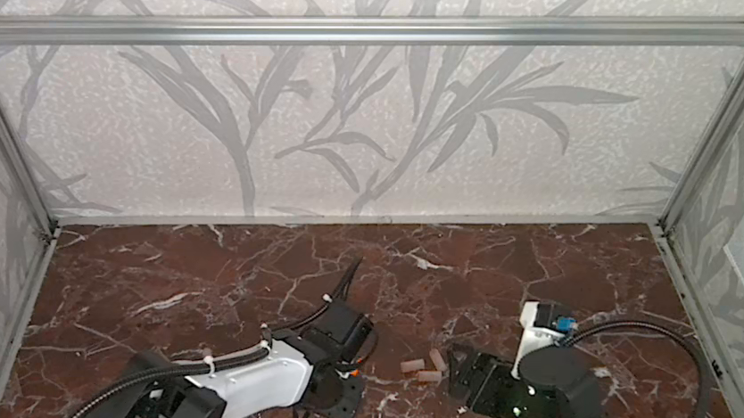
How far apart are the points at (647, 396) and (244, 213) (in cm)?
76.7
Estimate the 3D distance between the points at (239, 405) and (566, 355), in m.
0.317
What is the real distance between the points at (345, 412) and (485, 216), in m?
0.577
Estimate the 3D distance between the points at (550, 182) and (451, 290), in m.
0.294
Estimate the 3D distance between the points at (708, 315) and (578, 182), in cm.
32.7
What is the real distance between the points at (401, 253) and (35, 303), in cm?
64.6
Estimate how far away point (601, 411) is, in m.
0.622
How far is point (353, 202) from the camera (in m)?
1.256
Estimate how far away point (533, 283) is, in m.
1.150
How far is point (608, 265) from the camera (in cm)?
117.7
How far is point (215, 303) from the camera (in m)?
1.124
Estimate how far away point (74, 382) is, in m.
1.024
